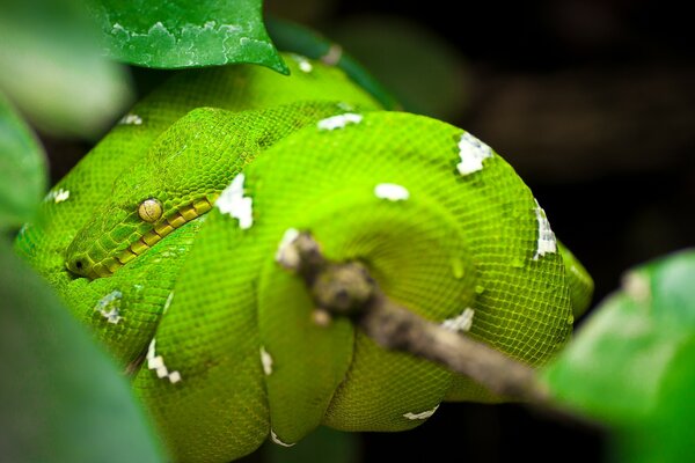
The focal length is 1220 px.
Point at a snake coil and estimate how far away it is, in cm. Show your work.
Pixel: (235, 230)
Edge pixels: (17, 240), (587, 277)
Size in the image = sqrt((587 - 17)**2 + (277 - 240)**2) = 571 px
Actual size ~ 19.6 cm
Distance = focal length * actual size / size in the image = 1220 * 19.6 / 571 = 41.9 cm
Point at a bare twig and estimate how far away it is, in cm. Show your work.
Pixel: (403, 323)
Edge pixels: (278, 254), (544, 402)
Size in the image = sqrt((544 - 278)**2 + (402 - 254)**2) = 304 px
Actual size ~ 8.7 cm
Distance = focal length * actual size / size in the image = 1220 * 8.7 / 304 = 34.9 cm
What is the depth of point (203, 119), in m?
0.458
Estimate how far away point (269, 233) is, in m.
0.394
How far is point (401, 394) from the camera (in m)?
0.426
